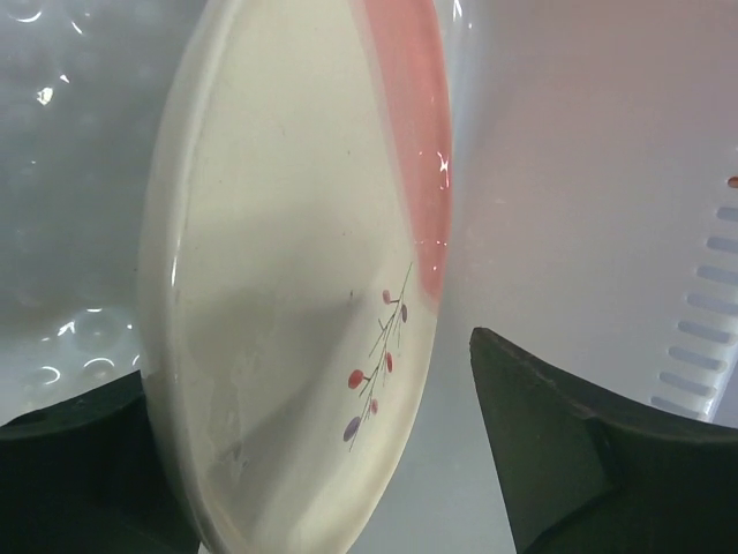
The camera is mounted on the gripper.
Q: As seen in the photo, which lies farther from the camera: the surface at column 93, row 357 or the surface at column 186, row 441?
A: The surface at column 93, row 357
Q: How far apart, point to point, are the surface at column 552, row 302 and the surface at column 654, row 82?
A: 0.102m
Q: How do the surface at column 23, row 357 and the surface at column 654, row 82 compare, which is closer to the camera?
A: The surface at column 23, row 357
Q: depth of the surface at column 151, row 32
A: 0.146m
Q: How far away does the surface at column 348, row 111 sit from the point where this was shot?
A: 0.129m
